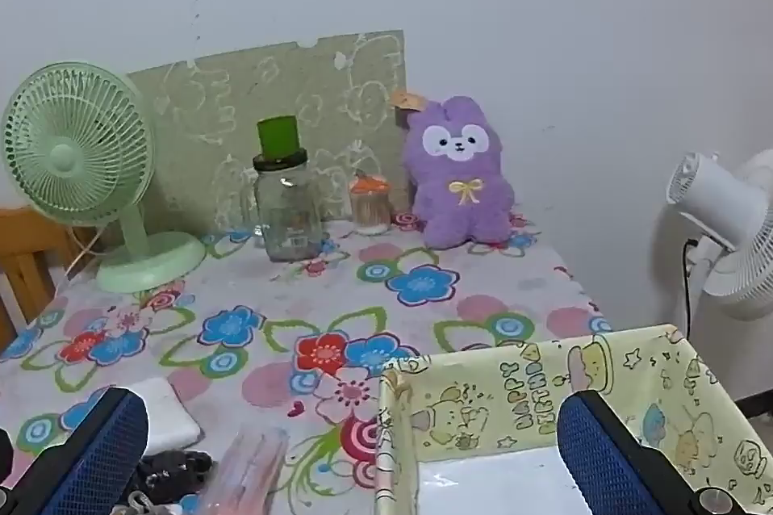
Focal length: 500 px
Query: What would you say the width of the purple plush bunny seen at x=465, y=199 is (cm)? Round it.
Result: 12 centimetres
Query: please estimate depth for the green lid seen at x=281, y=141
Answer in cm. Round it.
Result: 62 centimetres
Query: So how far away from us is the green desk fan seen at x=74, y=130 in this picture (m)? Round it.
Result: 0.51 metres
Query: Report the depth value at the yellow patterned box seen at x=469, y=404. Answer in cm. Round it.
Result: 30 centimetres
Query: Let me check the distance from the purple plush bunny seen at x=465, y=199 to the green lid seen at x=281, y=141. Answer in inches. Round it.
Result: 10 inches
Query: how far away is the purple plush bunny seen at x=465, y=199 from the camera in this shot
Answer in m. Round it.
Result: 0.63 metres
